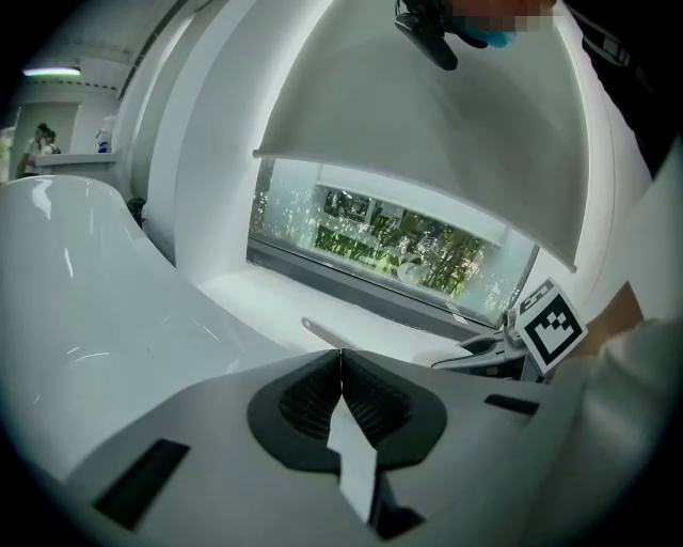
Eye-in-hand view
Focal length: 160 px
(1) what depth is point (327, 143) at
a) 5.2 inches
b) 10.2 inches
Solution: b)
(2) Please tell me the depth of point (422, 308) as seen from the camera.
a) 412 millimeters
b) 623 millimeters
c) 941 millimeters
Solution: a)
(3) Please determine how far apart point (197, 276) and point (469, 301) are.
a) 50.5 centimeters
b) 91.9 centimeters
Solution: b)
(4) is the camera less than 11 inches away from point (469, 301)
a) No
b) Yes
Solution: a)
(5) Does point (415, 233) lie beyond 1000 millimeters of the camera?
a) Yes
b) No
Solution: b)
